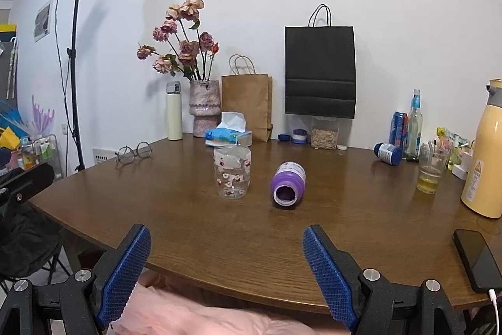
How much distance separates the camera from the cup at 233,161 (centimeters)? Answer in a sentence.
From the viewpoint of this photo, the cup at 233,161 is 43.1 cm away.

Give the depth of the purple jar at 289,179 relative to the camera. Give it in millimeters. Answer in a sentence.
The estimated depth of the purple jar at 289,179 from the camera is 409 mm.

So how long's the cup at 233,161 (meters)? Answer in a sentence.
The real-world length of the cup at 233,161 comes to approximately 0.101 m.

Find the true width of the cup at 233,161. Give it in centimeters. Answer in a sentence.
The cup at 233,161 has a width of 6.6 cm.

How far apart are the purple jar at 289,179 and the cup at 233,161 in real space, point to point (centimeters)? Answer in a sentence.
Taking depth into account, the purple jar at 289,179 and the cup at 233,161 are 10.5 cm apart.

